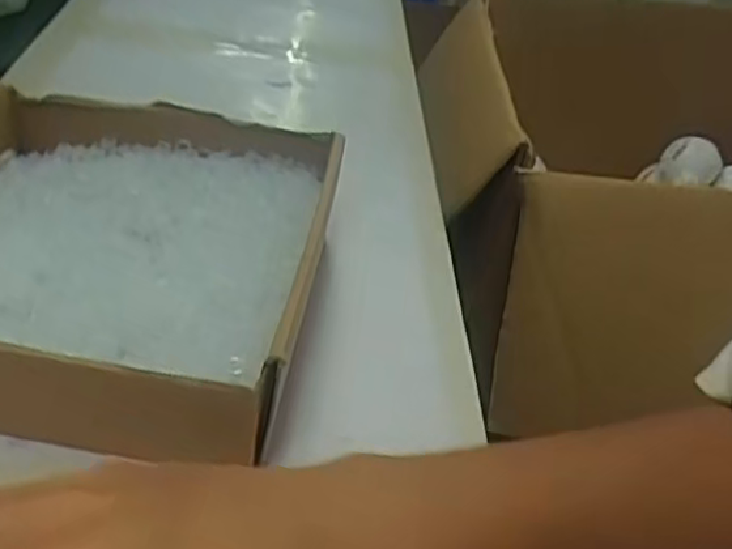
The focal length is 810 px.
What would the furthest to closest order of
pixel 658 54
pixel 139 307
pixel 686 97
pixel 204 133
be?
pixel 686 97 → pixel 658 54 → pixel 204 133 → pixel 139 307

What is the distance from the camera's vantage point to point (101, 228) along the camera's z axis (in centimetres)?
41.8

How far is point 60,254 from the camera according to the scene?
1.296 ft

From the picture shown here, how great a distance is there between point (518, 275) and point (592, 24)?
490mm

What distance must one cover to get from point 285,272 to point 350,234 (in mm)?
91

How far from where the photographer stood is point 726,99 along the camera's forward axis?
1195mm

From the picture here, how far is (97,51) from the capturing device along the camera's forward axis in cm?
67.8

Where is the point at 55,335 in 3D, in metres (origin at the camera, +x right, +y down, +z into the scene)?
(-0.140, 0.027, 0.357)

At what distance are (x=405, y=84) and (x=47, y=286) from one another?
0.442 m

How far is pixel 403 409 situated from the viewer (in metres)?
0.413

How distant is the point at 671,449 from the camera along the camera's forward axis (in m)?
0.306

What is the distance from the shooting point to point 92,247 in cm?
40.5

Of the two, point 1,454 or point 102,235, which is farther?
point 102,235

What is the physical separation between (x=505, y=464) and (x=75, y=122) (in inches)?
13.01

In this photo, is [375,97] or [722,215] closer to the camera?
[722,215]

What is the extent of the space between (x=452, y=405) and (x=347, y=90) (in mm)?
344

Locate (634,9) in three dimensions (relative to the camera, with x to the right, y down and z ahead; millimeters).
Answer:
(300, -297, 925)

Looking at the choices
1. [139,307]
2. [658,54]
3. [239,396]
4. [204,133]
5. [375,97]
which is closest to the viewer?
[239,396]

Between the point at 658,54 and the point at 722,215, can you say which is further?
the point at 658,54

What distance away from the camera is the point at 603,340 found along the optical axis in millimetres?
590

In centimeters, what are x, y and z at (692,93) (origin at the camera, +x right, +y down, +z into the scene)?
(45.8, -25.5, 116.9)

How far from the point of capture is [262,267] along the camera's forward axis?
1.273ft

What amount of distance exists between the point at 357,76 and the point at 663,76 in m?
0.587
